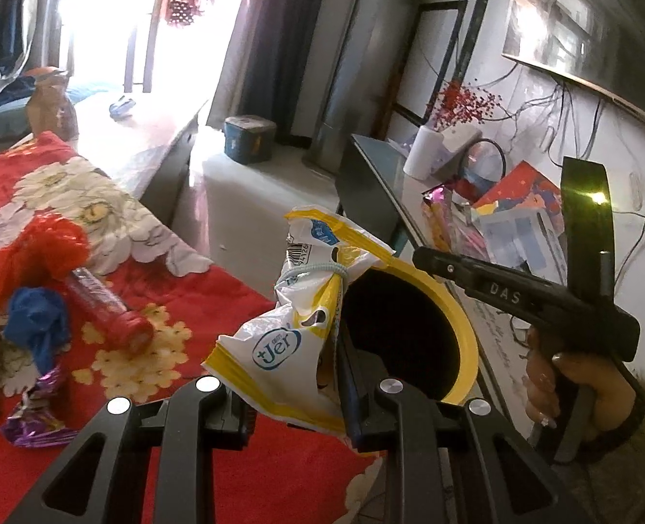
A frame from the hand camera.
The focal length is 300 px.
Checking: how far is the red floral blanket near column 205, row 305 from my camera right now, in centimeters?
Approximately 23.4 cm
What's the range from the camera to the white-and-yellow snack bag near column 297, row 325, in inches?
Approximately 3.5 in
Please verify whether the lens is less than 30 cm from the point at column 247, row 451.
Yes
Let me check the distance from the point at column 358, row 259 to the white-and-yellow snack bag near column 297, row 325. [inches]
Approximately 2.0 in
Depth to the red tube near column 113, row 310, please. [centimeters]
Approximately 17.4 cm
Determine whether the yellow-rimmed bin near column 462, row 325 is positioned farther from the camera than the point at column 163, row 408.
Yes
